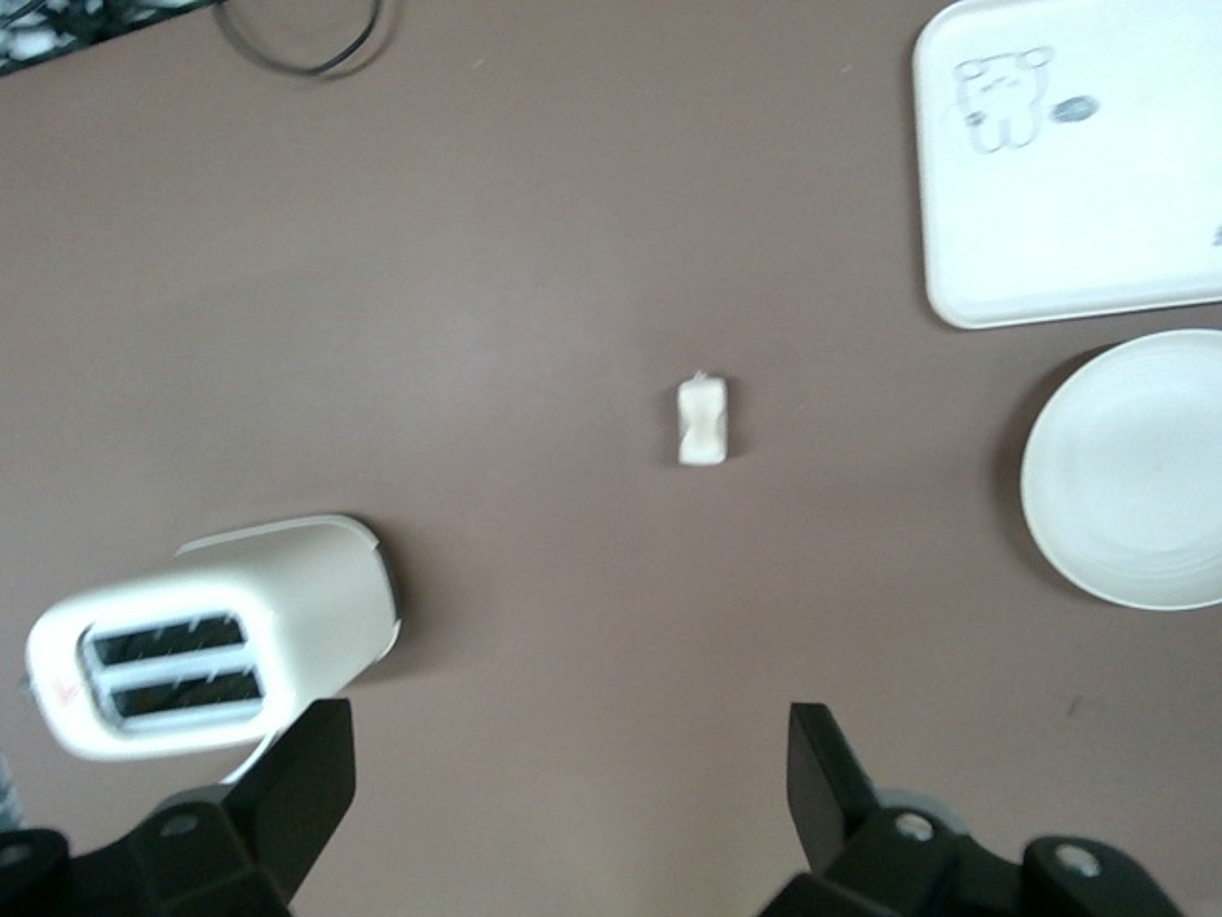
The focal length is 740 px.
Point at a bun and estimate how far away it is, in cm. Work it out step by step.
Location: (701, 421)
Endpoints: (701, 371), (704, 465)
Apparent size = √((704 − 701)² + (465 − 371)²) = 94 px
True size ≈ 7.0 cm
Depth = focal length × true size ÷ apparent size = 740 × 7.0 ÷ 94 = 55.1 cm
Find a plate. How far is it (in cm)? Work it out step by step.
Location: (1129, 470)
Endpoints: (1120, 344), (1120, 604)
Apparent size = 604 − 344 = 260 px
True size ≈ 18.9 cm
Depth = focal length × true size ÷ apparent size = 740 × 18.9 ÷ 260 = 53.8 cm
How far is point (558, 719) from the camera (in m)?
0.653
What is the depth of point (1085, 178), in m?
0.508
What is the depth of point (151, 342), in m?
0.657
